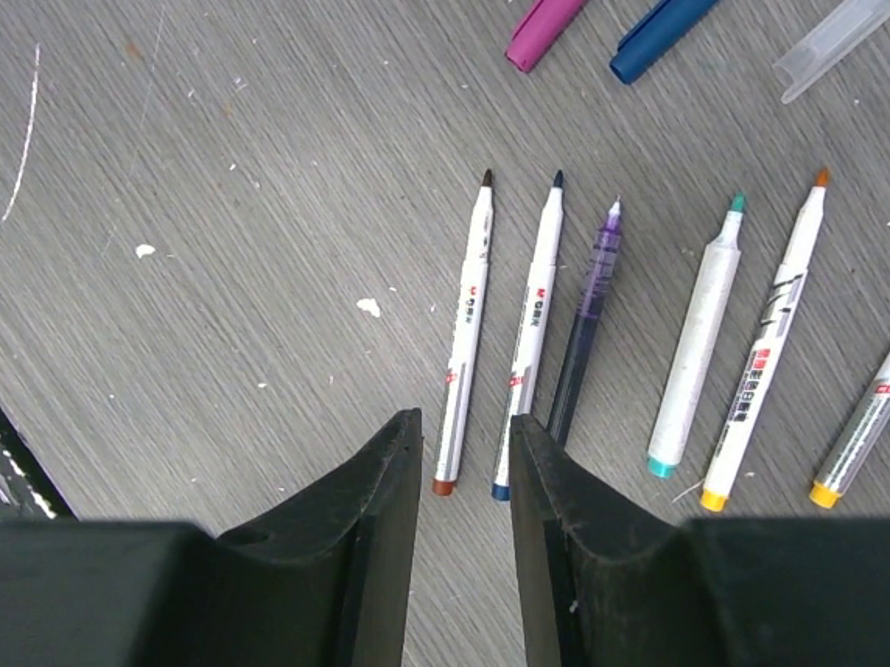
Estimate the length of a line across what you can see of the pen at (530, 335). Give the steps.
Physical size: about 13.4 cm
Edges: (501, 499), (560, 171)
Size in the image = sqrt((560 - 501)^2 + (499 - 171)^2) = 333 px
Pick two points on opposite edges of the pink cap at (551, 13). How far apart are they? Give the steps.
Physical size: about 1.4 cm
Edges: (535, 0), (565, 25)
Size in the image = sqrt((565 - 535)^2 + (25 - 0)^2) = 39 px
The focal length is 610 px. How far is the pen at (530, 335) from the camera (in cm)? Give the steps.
Distance = focal length * physical size / size in the image = 610 * 13.4 / 333 = 24.5 cm
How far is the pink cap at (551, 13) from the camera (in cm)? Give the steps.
Distance = focal length * physical size / size in the image = 610 * 1.4 / 39 = 21.9 cm
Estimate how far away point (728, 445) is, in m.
0.237
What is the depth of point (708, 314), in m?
0.229
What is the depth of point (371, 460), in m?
0.108
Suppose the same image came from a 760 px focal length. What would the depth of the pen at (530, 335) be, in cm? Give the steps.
Distance = focal length * physical size / size in the image = 760 * 13.4 / 333 = 30.6 cm
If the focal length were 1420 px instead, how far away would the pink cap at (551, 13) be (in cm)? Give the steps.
Distance = focal length * physical size / size in the image = 1420 * 1.4 / 39 = 51.0 cm
